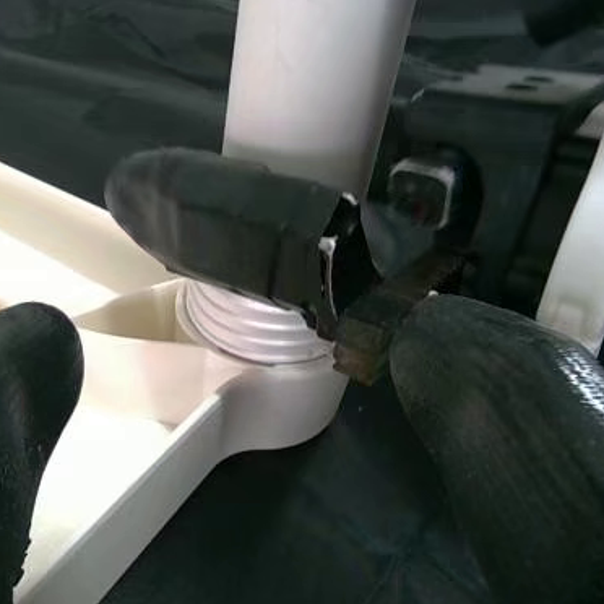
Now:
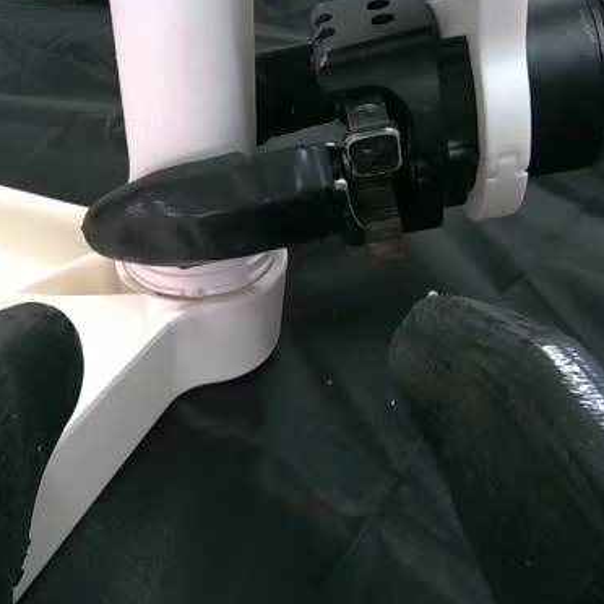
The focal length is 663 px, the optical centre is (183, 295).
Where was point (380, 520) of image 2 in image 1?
[405, 562]
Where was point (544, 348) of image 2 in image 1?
on the gripper
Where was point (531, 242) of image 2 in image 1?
hidden
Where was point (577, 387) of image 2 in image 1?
on the gripper
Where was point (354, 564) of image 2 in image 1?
out of view
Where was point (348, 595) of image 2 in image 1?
out of view
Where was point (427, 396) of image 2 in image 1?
on the gripper
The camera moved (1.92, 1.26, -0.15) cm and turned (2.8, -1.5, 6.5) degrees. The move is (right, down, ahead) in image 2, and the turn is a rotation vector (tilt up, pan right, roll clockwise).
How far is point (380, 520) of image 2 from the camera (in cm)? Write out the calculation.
In image 1: (405, 562)
Lens distortion: small
With the camera's turn undone = (405, 562) rotated by (-2.8, 1.5, -6.5) degrees = (461, 574)
Parallax in x = 461 − 380 = 81 px
Pixels from centre = 461 − 183 = 278 px
Depth = (focal length × move right − pixels from centre × move ahead) ÷ parallax = (663 × 1.92 − 278 × (-0.15)) ÷ 81 = (1272.96 − (-41.7)) ÷ 81 = 1314.66 ÷ 81 = 16.2 cm
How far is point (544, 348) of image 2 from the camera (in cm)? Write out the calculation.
In image 1: it moves with the camera, so can't triangulate
Depth by eye ≈ 7.2 cm
